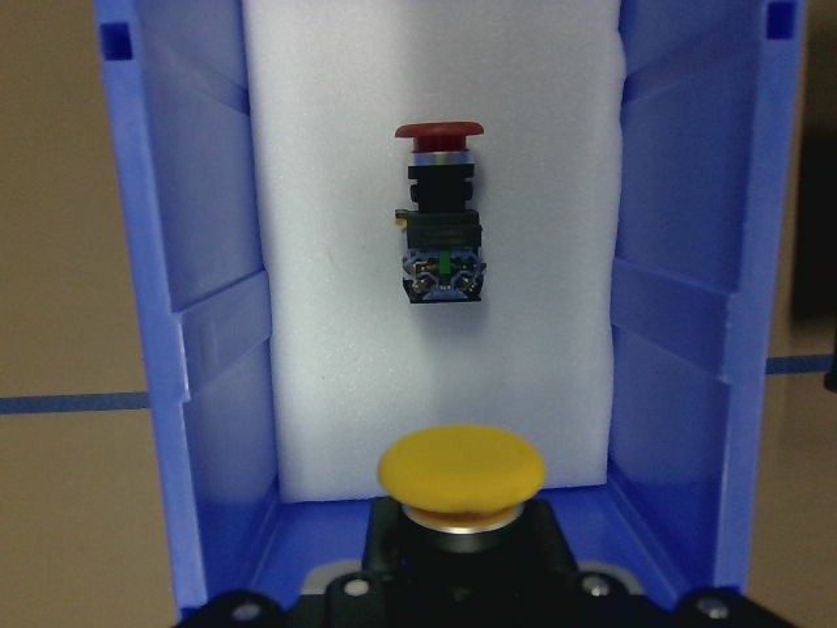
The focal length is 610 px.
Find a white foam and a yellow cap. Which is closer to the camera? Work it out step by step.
White foam: pixel (373, 366), depth ≈ 30.4 cm
Yellow cap: pixel (451, 470), depth ≈ 14.6 cm
Depths: 14.6 < 30.4
Closer: yellow cap
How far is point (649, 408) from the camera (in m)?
0.26
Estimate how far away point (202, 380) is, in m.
0.21
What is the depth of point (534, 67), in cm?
27.9
